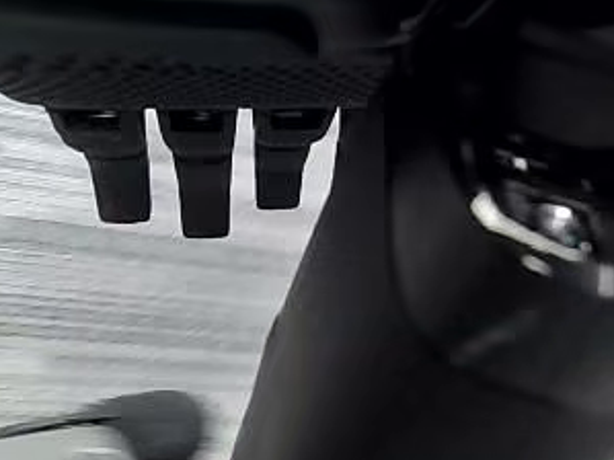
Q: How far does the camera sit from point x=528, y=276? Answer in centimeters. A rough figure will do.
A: 7
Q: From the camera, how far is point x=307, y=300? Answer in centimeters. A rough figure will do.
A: 10
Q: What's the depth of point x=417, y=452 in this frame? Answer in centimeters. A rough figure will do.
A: 9
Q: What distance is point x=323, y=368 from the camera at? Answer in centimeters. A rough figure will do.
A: 9
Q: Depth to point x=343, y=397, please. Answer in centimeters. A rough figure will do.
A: 9
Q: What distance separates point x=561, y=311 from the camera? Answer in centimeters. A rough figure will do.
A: 7
